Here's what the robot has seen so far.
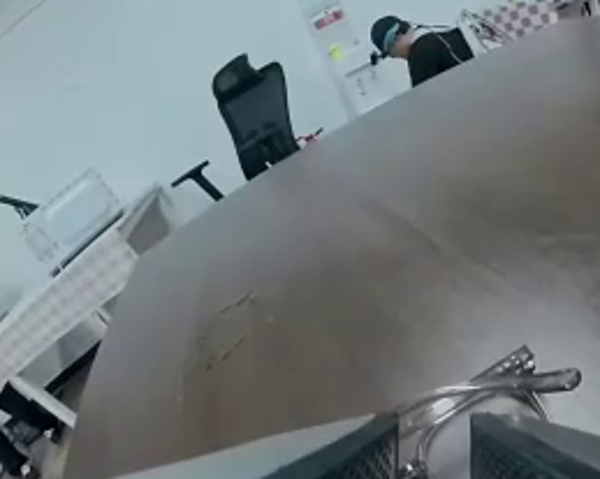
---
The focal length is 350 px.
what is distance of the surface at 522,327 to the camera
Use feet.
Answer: 0.5 feet
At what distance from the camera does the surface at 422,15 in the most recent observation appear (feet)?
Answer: 7.4 feet
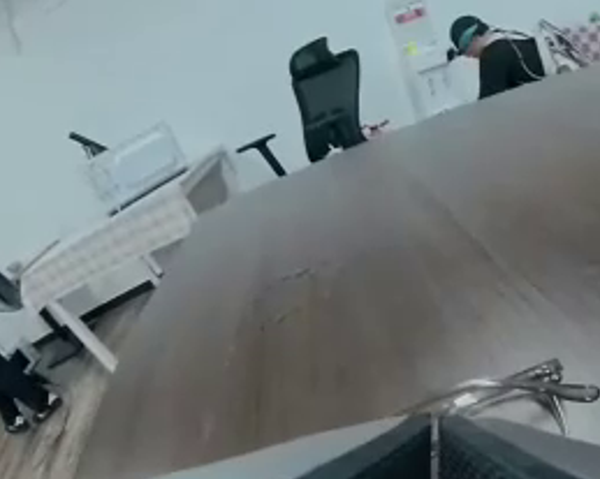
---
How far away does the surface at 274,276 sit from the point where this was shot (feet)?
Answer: 1.2 feet
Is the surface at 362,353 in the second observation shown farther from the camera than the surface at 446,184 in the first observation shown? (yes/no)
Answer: no
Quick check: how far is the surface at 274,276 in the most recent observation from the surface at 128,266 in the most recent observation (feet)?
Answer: 9.4 feet
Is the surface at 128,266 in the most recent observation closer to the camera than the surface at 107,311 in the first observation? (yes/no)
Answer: no
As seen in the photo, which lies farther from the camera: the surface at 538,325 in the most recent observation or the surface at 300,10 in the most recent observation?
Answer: the surface at 300,10 in the most recent observation
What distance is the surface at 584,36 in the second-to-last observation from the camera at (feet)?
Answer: 1.5 feet
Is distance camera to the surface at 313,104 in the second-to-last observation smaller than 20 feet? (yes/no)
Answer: yes
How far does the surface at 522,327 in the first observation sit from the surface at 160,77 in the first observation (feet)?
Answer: 8.3 feet
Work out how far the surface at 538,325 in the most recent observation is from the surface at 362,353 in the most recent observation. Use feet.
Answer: 0.4 feet
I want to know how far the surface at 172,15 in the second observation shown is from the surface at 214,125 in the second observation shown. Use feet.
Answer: 2.6 feet
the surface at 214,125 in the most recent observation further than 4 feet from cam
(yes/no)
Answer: yes
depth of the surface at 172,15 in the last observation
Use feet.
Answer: 7.1 feet
